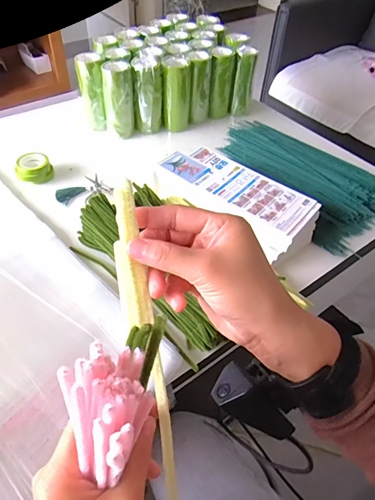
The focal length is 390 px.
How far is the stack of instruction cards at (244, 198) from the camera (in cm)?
69.4
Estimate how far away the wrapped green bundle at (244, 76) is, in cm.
94.0
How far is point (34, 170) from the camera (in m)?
0.734
